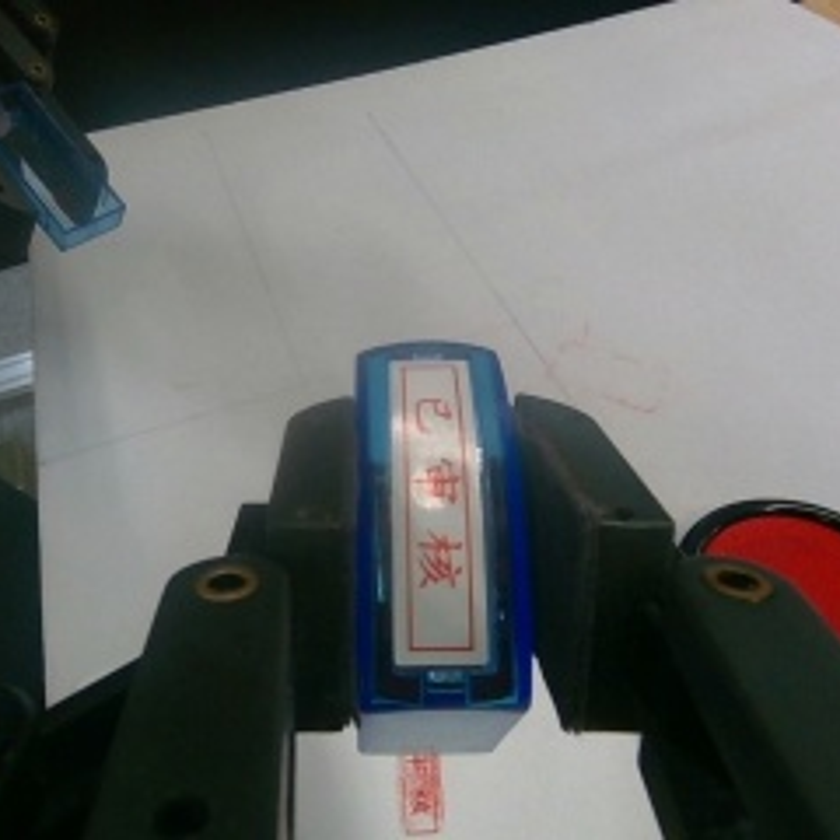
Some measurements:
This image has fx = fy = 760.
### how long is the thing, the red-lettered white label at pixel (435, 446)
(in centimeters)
It's about 3.7 cm long.

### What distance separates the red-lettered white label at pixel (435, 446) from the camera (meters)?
That's 0.091 m.

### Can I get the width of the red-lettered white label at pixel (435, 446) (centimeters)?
Best guess: 1.0 cm.

